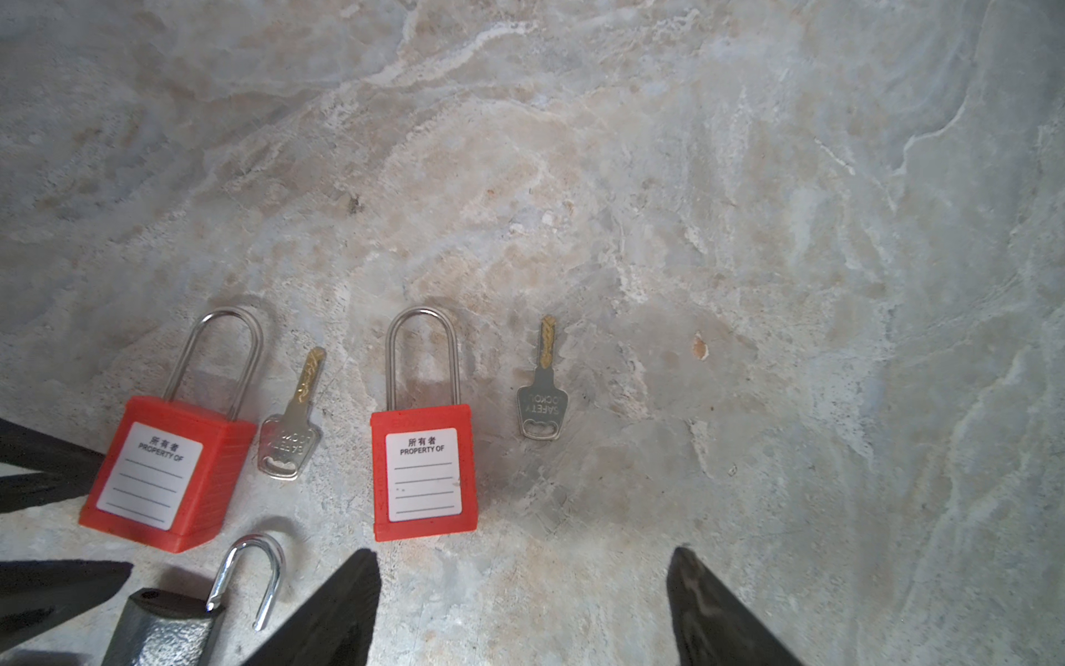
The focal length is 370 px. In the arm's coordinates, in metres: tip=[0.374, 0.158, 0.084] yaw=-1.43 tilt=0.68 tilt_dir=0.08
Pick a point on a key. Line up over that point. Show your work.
Key: at (541, 400)
Where the gripper would land: (502, 518)
Error right in the picture ≈ 0.018 m
Error up in the picture ≈ 0.046 m
Picture right, in the arm's axes = (cos(yaw), sin(yaw)) = (cos(-1.43), sin(-1.43)) = (0.140, -0.990)
Picture up, in the arm's axes = (-sin(yaw), cos(yaw)) = (0.990, 0.140)
Move = error right × picture right + error up × picture up = 0.018 × (0.140, -0.990) + 0.046 × (0.990, 0.140) = (0.048, -0.011) m
Goal = tip + move = (0.374, 0.158) + (0.048, -0.011) = (0.422, 0.147) m
Distance to move = √(0.048² + (-0.011)²) = 0.049 m
Lined up to begin with (within 0.02 m)? 0.049 ≥ 0.02, so no
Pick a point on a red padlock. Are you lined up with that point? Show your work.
Red padlock: at (168, 475)
Where the gripper would land: (502, 518)
Error right in the picture ≈ -0.123 m
Error up in the picture ≈ 0.020 m
Picture right, in the arm's axes = (cos(yaw), sin(yaw)) = (cos(-1.43), sin(-1.43)) = (0.140, -0.990)
Picture up, in the arm's axes = (-sin(yaw), cos(yaw)) = (0.990, 0.140)
Move = error right × picture right + error up × picture up = -0.123 × (0.140, -0.990) + 0.020 × (0.990, 0.140) = (0.003, 0.125) m
Goal = tip + move = (0.374, 0.158) + (0.003, 0.125) = (0.377, 0.283) m
Distance to move = √(0.003² + 0.125²) = 0.125 m
Lined up (within 0.02 m)? 0.125 ≥ 0.02, so no
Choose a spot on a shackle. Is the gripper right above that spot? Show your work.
Shackle: at (227, 311)
Where the gripper would land: (502, 518)
Error right in the picture ≈ -0.122 m
Error up in the picture ≈ 0.084 m
Picture right, in the arm's axes = (cos(yaw), sin(yaw)) = (cos(-1.43), sin(-1.43)) = (0.140, -0.990)
Picture up, in the arm's axes = (-sin(yaw), cos(yaw)) = (0.990, 0.140)
Move = error right × picture right + error up × picture up = -0.122 × (0.140, -0.990) + 0.084 × (0.990, 0.140) = (0.066, 0.133) m
Goal = tip + move = (0.374, 0.158) + (0.066, 0.133) = (0.440, 0.291) m
Distance to move = √(0.066² + 0.133²) = 0.148 m
Lined up (within 0.02 m)? 0.148 ≥ 0.02, so no
